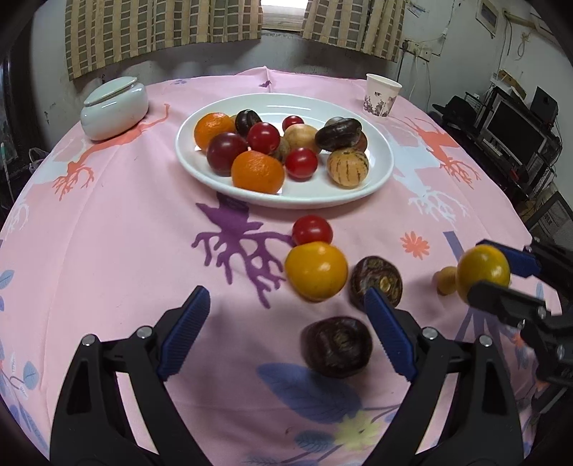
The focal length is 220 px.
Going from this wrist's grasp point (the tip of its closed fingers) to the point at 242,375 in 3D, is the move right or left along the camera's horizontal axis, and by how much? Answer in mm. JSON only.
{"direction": "left", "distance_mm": 27}

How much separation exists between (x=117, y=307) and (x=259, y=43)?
1.02 metres

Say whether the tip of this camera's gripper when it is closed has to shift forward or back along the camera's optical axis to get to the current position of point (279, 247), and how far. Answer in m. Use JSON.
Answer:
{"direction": "forward", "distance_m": 0.041}

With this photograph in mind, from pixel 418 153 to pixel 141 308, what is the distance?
15.99 inches

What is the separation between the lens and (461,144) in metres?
0.83

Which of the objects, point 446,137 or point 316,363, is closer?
point 316,363

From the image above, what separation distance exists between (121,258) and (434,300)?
27.0 centimetres

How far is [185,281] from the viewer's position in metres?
0.14

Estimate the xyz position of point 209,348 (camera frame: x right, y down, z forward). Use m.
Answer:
(-0.050, 0.078, 0.120)

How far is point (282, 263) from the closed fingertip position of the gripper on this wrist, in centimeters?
3.4

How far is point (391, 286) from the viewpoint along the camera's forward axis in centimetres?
14.0

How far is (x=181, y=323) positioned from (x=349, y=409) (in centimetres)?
11.6

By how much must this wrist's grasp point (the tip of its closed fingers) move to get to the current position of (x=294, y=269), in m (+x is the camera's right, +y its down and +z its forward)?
(0.005, -0.009, 0.008)

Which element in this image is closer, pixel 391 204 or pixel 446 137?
pixel 391 204

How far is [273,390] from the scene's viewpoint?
10.8 cm

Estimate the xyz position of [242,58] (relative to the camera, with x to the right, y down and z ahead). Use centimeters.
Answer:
(-19.3, -73.2, 73.7)

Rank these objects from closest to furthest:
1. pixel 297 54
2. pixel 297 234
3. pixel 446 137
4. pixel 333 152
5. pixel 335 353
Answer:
pixel 335 353 < pixel 297 234 < pixel 333 152 < pixel 446 137 < pixel 297 54

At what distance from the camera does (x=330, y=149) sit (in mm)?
208

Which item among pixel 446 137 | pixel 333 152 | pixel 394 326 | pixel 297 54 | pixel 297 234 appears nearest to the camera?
pixel 394 326

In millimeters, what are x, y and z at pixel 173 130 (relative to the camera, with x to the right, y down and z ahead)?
(-167, -144, 272)

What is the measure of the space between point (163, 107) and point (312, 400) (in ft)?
1.48

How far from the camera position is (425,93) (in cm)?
93.3

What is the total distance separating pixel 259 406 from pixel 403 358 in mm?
92

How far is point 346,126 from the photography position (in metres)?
0.19

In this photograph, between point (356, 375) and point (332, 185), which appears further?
point (332, 185)

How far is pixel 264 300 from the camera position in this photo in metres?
0.14

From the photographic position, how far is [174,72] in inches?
27.53
